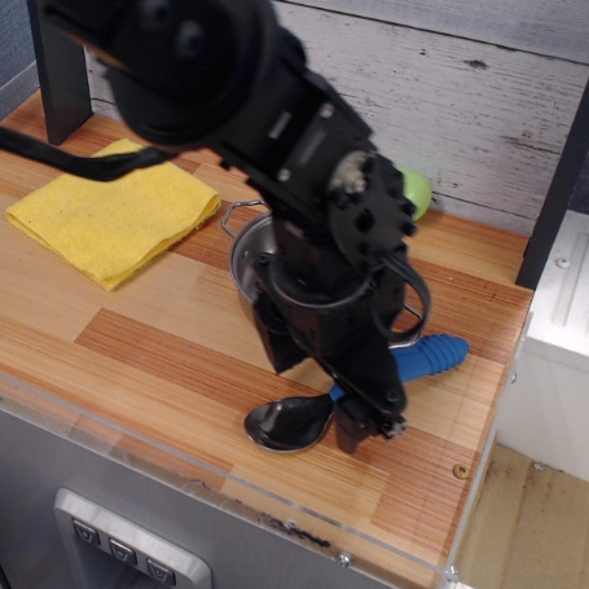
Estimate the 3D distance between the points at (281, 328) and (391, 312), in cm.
6.1
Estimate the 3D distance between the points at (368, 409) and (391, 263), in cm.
6.7
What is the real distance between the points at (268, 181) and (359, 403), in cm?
15.0
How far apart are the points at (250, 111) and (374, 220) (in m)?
0.10
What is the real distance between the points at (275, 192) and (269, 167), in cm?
0.7
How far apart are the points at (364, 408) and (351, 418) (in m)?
0.007
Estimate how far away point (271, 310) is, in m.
0.38
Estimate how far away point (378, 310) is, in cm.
33.6
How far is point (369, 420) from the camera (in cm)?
34.2
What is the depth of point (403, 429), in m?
0.34
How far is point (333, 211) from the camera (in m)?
0.25
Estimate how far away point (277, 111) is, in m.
0.22
